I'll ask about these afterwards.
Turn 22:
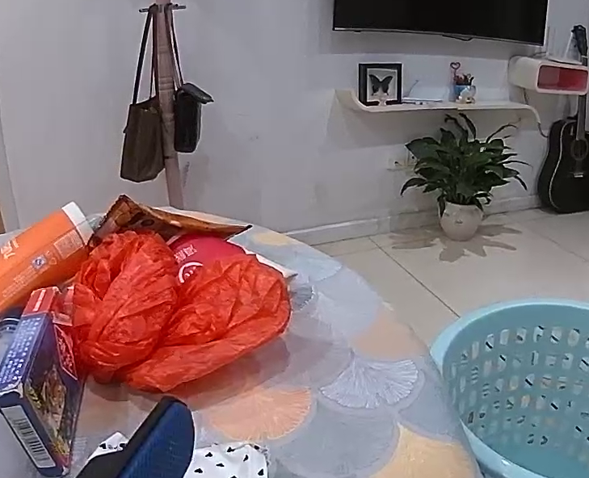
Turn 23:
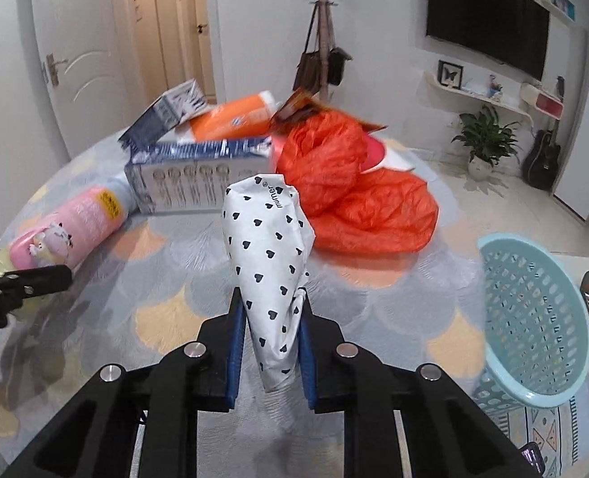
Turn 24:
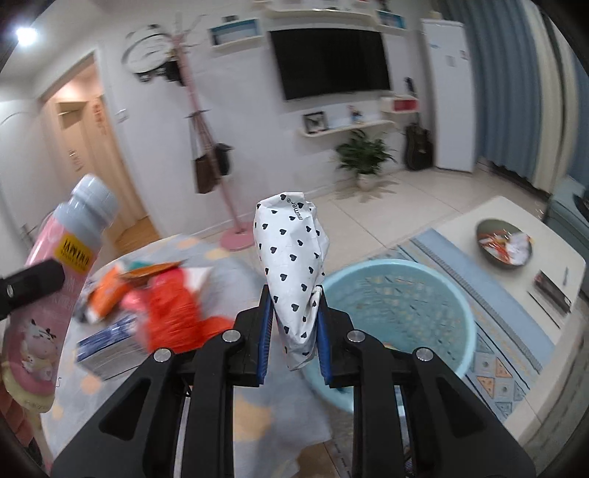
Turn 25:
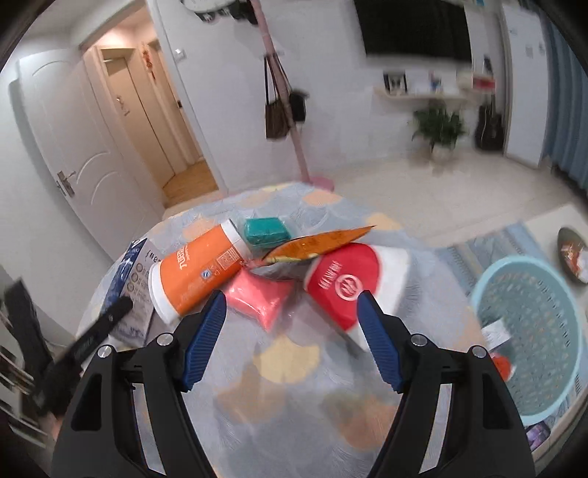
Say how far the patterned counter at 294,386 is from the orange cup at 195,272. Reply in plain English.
The direct distance between the patterned counter at 294,386 and the orange cup at 195,272 works out to 0.4 feet.
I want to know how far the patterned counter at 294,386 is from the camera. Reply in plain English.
Looking through the camera, the patterned counter at 294,386 is about 0.5 feet away.
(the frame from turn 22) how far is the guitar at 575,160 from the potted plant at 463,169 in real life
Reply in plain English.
The guitar at 575,160 lies at a distance from the potted plant at 463,169 of about 2.8 feet.
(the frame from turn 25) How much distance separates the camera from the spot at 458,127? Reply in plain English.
Along the camera's viewing axis, the spot at 458,127 is 4.1 feet out.
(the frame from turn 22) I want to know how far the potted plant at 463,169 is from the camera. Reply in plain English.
Looking through the camera, the potted plant at 463,169 is about 6.4 feet away.
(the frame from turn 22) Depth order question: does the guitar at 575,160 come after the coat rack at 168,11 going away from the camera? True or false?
True
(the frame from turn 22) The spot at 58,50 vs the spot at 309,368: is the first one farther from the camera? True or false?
True
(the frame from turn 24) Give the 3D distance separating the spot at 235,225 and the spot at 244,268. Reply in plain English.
distance from the spot at 235,225 to the spot at 244,268 is roughly 4.8 feet
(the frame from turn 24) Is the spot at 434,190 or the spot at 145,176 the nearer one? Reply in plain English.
Of the spot at 434,190 and the spot at 145,176, the lower depth value goes to the spot at 145,176.
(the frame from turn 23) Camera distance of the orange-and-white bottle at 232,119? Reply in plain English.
The distance from the camera to the orange-and-white bottle at 232,119 is 0.9 feet.
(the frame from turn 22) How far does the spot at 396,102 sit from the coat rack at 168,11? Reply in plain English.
In the real scene, the coat rack at 168,11 and the spot at 396,102 are separated by 3.3 feet, point to point.
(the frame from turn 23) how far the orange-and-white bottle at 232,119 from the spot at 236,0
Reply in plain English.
The actual distance between the orange-and-white bottle at 232,119 and the spot at 236,0 is close to 5.3 feet.
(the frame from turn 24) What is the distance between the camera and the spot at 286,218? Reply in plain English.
Relative to the camera, the spot at 286,218 sits at a depth of 0.4 feet.
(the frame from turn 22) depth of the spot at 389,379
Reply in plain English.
The spot at 389,379 has a depth from the camera of 0.9 feet.
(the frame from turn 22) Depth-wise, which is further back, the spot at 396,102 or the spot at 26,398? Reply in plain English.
Comparing how far the spot at 396,102 and the spot at 26,398 are from the camera, the farther is the spot at 396,102.
